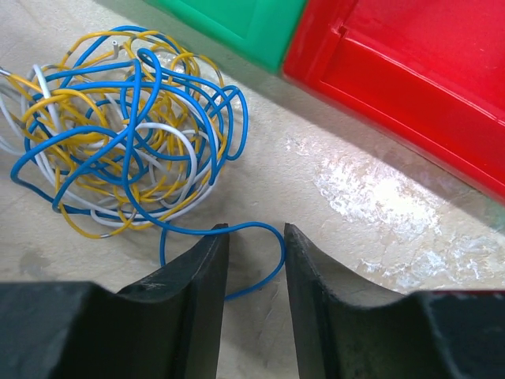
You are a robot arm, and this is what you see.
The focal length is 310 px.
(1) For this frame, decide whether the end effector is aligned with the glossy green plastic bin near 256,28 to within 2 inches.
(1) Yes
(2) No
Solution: 2
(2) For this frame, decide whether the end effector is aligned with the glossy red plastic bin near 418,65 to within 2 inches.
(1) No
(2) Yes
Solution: 1
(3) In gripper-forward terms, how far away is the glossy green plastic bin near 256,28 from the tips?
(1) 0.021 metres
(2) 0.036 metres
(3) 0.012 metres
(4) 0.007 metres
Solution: 2
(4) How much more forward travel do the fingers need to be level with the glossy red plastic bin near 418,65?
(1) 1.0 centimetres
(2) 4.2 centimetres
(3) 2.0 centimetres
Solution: 3
